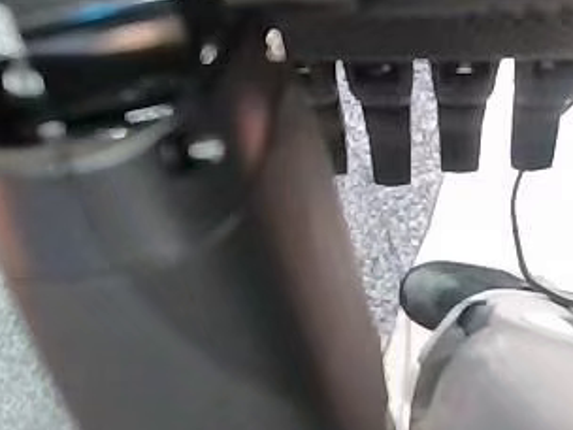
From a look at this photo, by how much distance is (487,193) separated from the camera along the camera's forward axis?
0.493 m

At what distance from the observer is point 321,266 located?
7.0 cm

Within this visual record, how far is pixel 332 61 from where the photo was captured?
77 millimetres

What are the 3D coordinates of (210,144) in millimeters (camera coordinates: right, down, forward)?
(-7, -7, 56)

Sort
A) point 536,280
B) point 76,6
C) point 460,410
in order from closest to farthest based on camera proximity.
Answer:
point 76,6, point 460,410, point 536,280

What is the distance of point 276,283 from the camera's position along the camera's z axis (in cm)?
6.4

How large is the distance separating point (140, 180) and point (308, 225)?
0.020 metres

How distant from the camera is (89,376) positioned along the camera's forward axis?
0.226ft

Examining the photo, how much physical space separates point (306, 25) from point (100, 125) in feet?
0.078

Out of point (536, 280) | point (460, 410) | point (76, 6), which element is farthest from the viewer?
point (536, 280)

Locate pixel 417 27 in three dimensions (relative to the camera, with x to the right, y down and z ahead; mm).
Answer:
(15, -22, 64)

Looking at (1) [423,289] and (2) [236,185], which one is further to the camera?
(1) [423,289]

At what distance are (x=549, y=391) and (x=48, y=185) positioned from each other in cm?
9.3

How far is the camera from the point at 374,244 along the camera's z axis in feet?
1.861

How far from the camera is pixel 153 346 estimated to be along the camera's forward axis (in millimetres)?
64

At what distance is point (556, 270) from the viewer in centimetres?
47.4

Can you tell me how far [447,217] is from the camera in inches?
19.61

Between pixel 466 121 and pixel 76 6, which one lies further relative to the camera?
pixel 466 121

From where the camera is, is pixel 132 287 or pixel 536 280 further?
pixel 536 280

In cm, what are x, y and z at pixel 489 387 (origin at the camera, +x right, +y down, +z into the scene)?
(4.2, 3.6, 11.3)

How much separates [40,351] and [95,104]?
1.12 inches

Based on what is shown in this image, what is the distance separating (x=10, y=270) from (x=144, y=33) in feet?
0.087

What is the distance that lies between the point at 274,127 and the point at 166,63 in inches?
0.46
